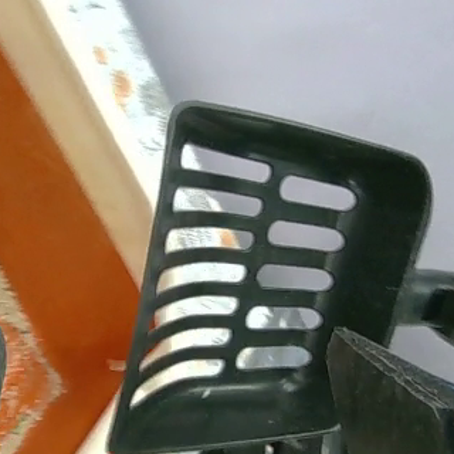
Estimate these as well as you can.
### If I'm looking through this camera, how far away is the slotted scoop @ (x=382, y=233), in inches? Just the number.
7.8

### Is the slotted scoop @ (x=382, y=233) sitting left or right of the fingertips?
right

